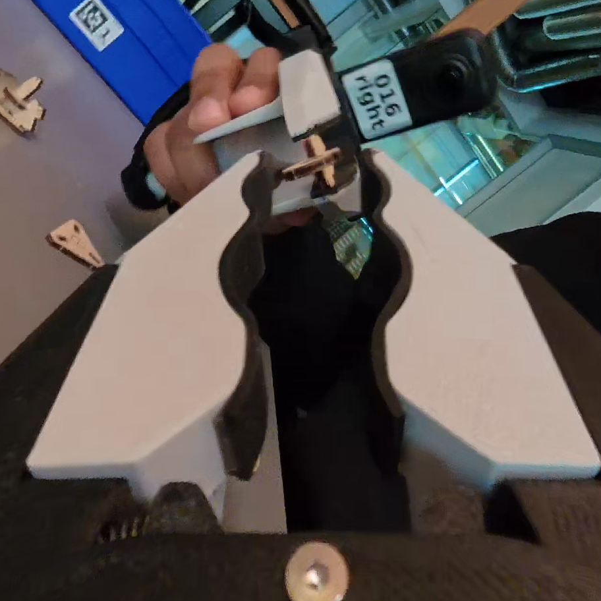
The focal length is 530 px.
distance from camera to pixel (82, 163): 12.2 inches
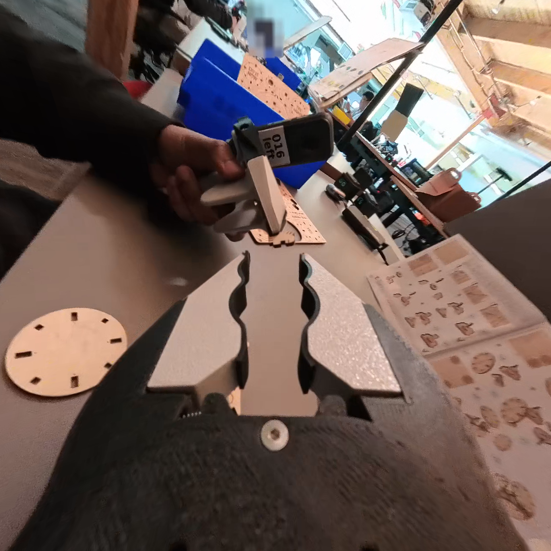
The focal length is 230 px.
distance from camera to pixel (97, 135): 8.2 inches
